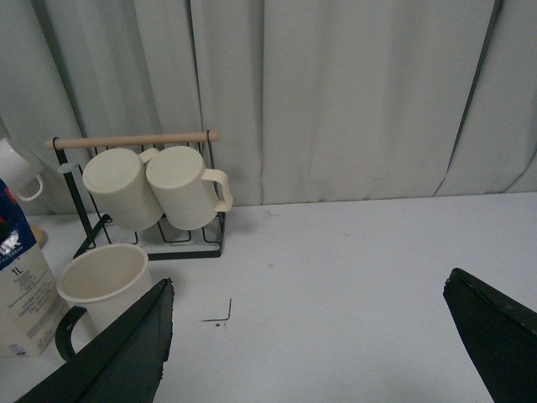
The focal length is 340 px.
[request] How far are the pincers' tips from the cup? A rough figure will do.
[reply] Approximately 380 millimeters.
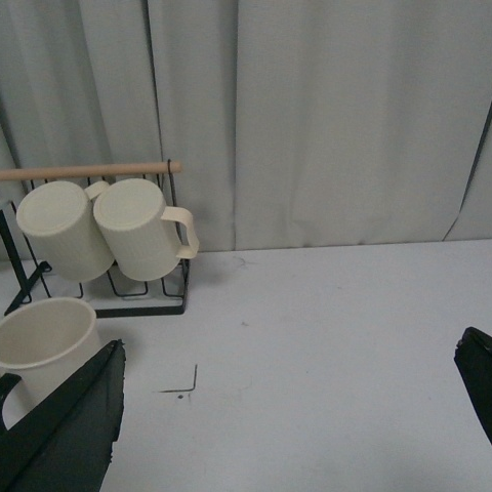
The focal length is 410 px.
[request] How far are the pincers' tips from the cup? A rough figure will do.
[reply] Approximately 381 millimeters.
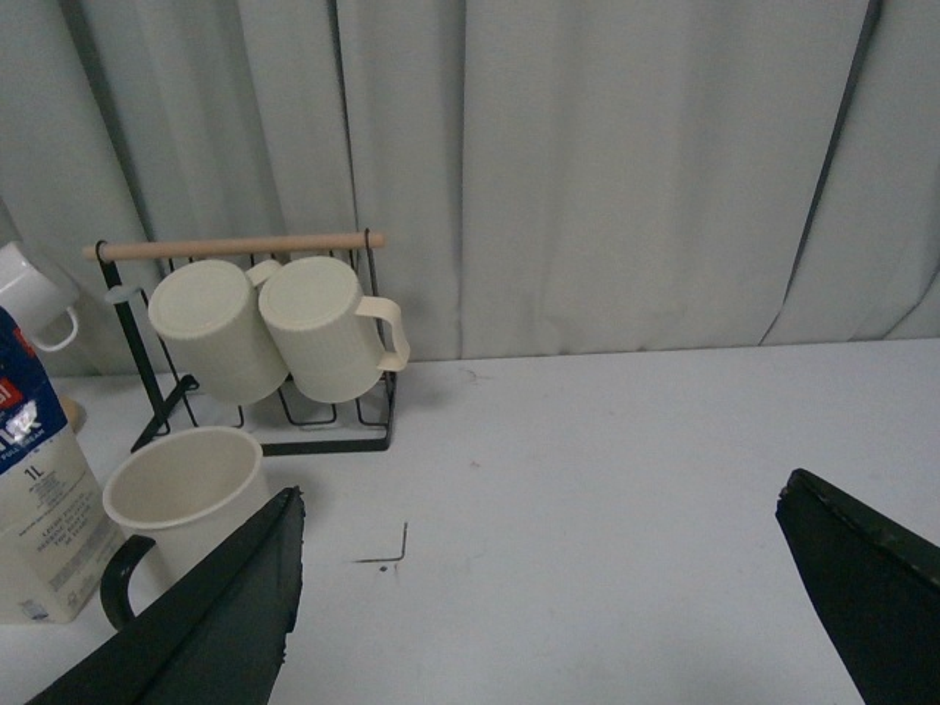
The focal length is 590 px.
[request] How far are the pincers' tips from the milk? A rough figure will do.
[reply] Approximately 361 millimeters.
